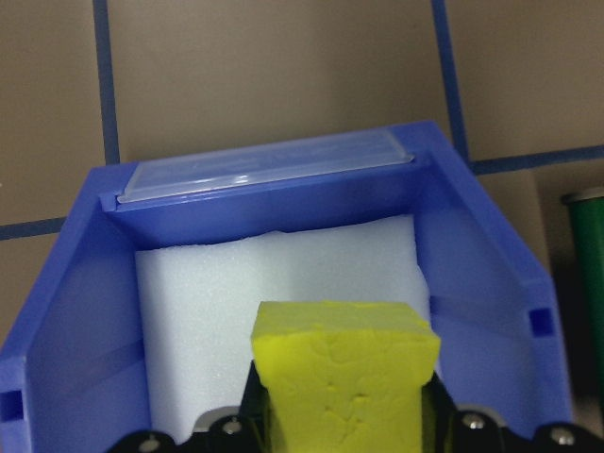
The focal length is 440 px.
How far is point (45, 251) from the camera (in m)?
0.324
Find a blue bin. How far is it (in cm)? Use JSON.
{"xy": [74, 379], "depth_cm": 21.7}
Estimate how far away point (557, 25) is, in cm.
33.4
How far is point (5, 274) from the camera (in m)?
0.322
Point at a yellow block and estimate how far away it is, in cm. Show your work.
Location: (344, 367)
Edge pixels: (260, 377), (429, 377)
Span in pixels = 429 - 260 = 169 px
Actual span: about 5.1 cm
Distance from the camera = focal length * actual span / span in pixels = 440 * 5.1 / 169 = 13.3 cm
